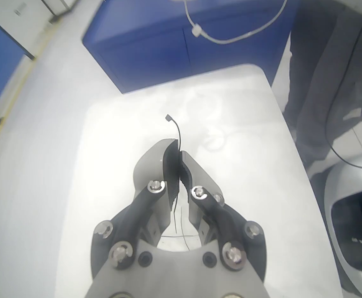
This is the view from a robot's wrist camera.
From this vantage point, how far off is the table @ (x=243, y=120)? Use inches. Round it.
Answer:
15 in
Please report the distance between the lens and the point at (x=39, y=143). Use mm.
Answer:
1626 mm
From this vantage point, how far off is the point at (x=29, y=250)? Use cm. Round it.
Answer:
115 cm
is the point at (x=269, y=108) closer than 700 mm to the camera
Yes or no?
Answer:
Yes
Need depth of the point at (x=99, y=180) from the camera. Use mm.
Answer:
412 mm
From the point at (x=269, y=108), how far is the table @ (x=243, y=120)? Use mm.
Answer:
70 mm
